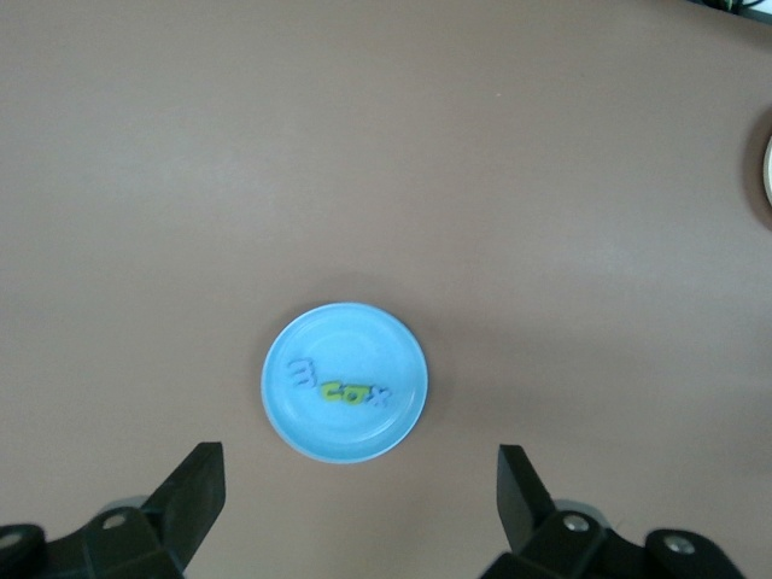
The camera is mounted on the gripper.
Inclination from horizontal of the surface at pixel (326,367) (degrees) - 1 degree
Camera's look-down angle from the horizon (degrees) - 83 degrees
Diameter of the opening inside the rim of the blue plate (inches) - 7 in
